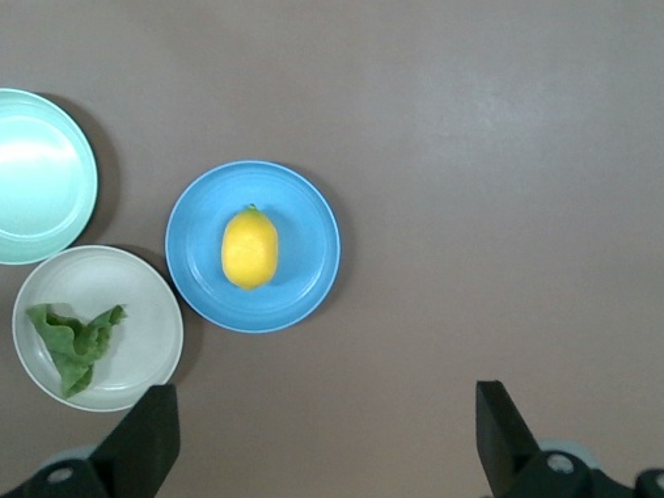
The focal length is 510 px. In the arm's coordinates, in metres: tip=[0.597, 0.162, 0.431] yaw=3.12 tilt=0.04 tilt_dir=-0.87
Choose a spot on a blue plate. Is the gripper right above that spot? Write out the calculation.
Blue plate: pixel (301, 216)
Going straight down, the gripper lands at: (360, 224)
Error right in the image: about -0.068 m
Error up in the image: about 0.011 m
Image right, in the arm's axes = (cos(yaw), sin(yaw)) = (cos(3.12), sin(3.12)) = (-1.000, 0.022)
Image up, in the arm's axes = (-sin(yaw), cos(yaw)) = (-0.022, -1.000)
Move = error right * image right + error up * image up = -0.068 * (-1.000, 0.022) + 0.011 * (-0.022, -1.000) = (0.068, -0.012) m
Target = tip + move = (0.597, 0.162) + (0.068, -0.012) = (0.665, 0.150) m
Distance to move = sqrt(0.068^2 + (-0.012)^2) = 0.069 m
Lined up (within 0.02 m)? 0.069 >= 0.02, so no
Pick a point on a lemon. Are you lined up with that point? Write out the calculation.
Lemon: pixel (249, 241)
Going straight down, the gripper lands at: (360, 224)
Error right in the image: about -0.117 m
Error up in the image: about -0.010 m
Image right, in the arm's axes = (cos(yaw), sin(yaw)) = (cos(3.12), sin(3.12)) = (-1.000, 0.022)
Image up, in the arm's axes = (-sin(yaw), cos(yaw)) = (-0.022, -1.000)
Move = error right * image right + error up * image up = -0.117 * (-1.000, 0.022) + (-0.010) * (-0.022, -1.000) = (0.117, 0.007) m
Target = tip + move = (0.597, 0.162) + (0.117, 0.007) = (0.714, 0.169) m
Distance to move = sqrt(0.117^2 + 0.007^2) = 0.117 m
Lined up (within 0.02 m)? 0.117 >= 0.02, so no
